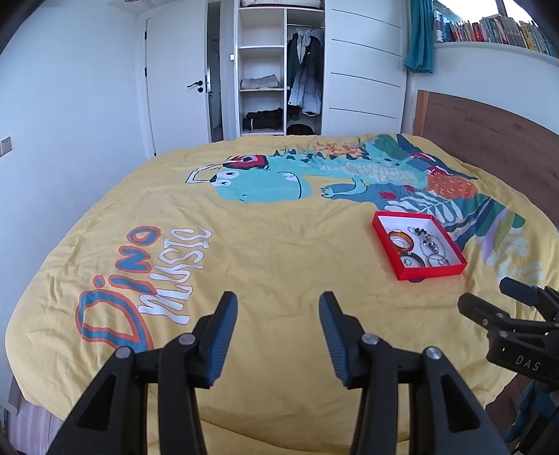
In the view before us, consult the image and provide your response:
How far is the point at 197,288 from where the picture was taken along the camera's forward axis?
375mm

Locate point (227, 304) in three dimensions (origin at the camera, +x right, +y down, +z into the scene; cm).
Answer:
(-2.6, 3.8, 10.4)

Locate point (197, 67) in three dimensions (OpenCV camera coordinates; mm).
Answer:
(-703, -1398, 1480)

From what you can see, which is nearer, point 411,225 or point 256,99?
point 411,225

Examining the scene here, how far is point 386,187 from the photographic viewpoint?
0.754 meters

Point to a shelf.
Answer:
(497,47)

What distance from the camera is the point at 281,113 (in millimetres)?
1665

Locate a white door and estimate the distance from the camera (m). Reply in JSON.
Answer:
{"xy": [176, 84], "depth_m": 1.611}

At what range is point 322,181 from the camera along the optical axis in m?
0.772

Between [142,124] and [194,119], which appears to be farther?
[142,124]

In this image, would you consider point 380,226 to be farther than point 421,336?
Yes

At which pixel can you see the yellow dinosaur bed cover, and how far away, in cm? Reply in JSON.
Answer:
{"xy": [267, 255], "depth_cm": 47.2}

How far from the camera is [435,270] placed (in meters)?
0.390

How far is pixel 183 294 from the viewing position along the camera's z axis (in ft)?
1.179

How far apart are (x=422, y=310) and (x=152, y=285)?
51.5 centimetres

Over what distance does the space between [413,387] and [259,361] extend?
0.855 ft

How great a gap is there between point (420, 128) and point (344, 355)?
1.828 metres

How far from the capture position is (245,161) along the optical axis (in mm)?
956

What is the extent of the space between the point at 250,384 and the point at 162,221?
0.483 meters

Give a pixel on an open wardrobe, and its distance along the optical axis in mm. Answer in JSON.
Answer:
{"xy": [282, 66], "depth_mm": 1522}

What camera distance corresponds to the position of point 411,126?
151.1cm
